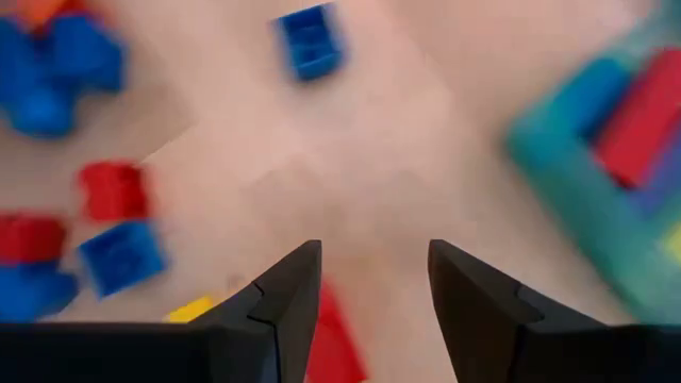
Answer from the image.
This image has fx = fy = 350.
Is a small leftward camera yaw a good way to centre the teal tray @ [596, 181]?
no
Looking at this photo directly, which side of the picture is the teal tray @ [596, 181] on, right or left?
right
